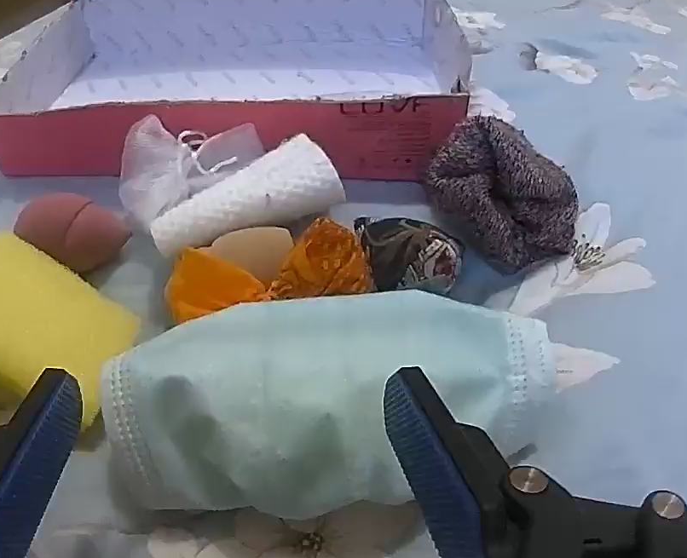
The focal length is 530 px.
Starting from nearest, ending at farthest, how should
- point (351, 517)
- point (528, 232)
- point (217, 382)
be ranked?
point (217, 382), point (351, 517), point (528, 232)

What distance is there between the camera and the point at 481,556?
0.071 m

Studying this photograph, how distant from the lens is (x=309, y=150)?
21.8cm

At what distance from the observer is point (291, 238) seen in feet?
0.649

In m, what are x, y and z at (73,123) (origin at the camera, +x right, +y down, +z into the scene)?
(-0.141, -0.083, 0.242)

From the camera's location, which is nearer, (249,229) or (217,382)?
(217,382)

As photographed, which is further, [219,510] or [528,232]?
[528,232]

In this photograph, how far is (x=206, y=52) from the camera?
36.9 cm

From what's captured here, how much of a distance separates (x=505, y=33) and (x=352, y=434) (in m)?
0.400

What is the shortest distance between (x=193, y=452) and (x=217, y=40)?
1.129 feet

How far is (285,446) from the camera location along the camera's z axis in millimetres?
130

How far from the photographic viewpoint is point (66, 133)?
0.813 feet

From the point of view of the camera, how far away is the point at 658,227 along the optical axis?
230mm

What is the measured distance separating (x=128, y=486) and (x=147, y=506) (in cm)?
1.6

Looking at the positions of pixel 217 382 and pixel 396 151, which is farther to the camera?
pixel 396 151

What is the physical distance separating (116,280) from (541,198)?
0.191 meters

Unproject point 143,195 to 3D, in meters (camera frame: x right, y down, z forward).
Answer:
(-0.091, -0.038, 0.225)

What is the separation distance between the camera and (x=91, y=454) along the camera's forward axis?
0.505 feet

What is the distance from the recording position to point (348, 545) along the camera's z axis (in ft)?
0.484

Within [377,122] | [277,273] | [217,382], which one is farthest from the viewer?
[377,122]

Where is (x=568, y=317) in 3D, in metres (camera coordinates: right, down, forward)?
(0.091, 0.016, 0.198)

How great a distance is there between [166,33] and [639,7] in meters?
0.658

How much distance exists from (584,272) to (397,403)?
145mm
